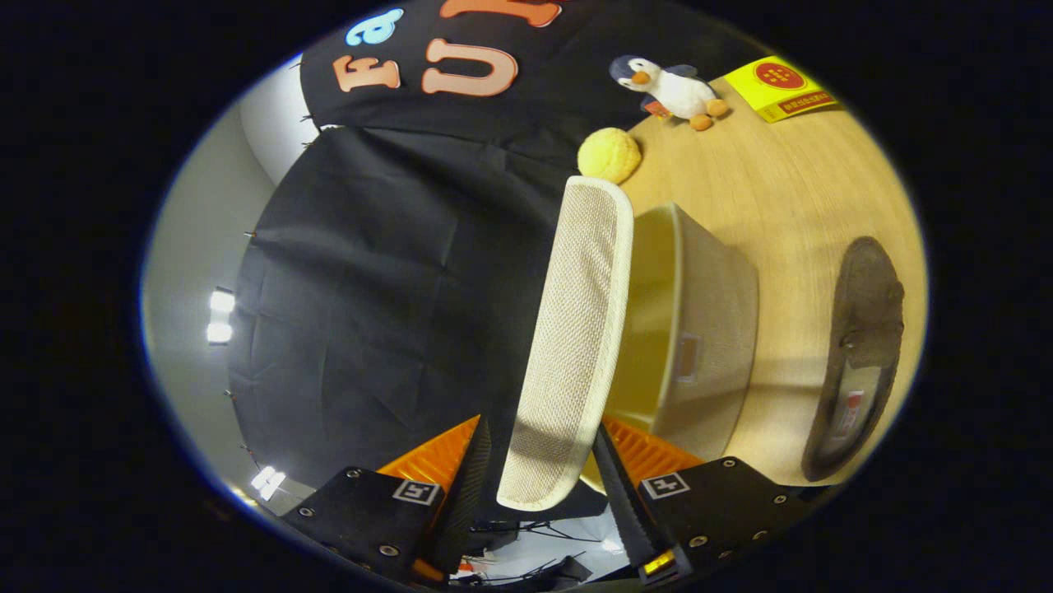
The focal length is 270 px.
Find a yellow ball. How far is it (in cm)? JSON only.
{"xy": [608, 155], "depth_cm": 48.0}
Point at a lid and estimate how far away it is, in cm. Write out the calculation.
Pixel: (575, 329)
Edge pixels: (533, 338), (617, 357)
Size in pixels = √((617 − 533)² + (357 − 338)²) = 86 px
Physical size ≈ 4.3 cm
Depth = focal length × physical size ÷ size in pixels = 270 × 4.3 ÷ 86 = 13.5 cm
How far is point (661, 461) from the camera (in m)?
0.083
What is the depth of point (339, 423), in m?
0.722
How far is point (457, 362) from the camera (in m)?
0.877
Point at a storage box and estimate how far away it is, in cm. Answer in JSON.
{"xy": [700, 329], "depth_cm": 17.7}
